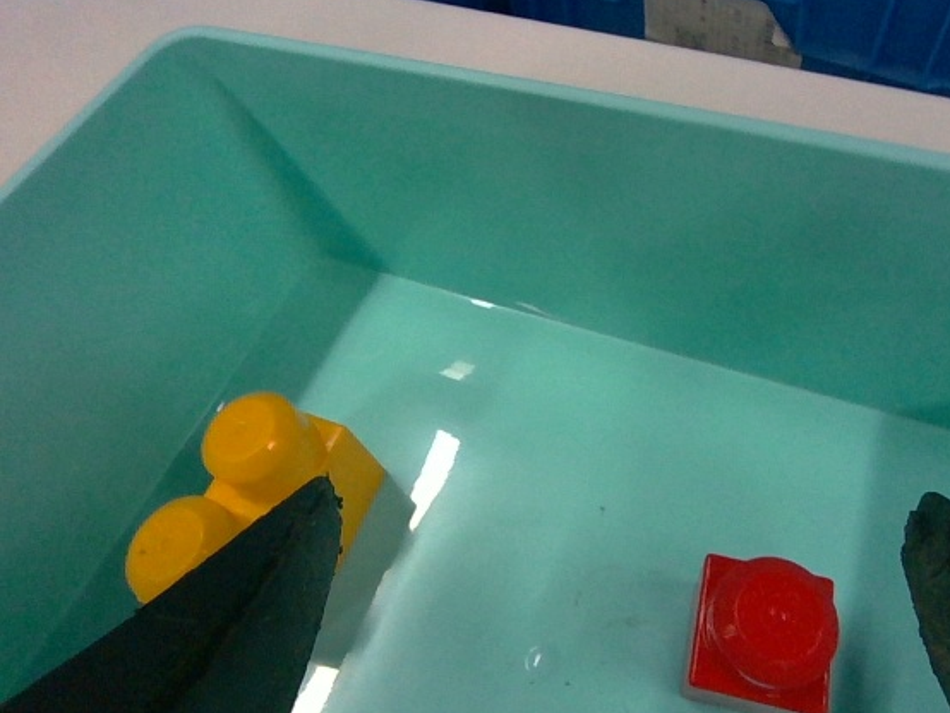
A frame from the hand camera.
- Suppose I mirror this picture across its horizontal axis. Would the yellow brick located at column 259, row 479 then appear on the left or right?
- Left
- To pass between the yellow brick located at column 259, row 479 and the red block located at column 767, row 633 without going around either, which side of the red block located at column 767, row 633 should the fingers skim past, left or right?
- Left
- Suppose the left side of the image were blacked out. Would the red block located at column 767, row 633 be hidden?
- No
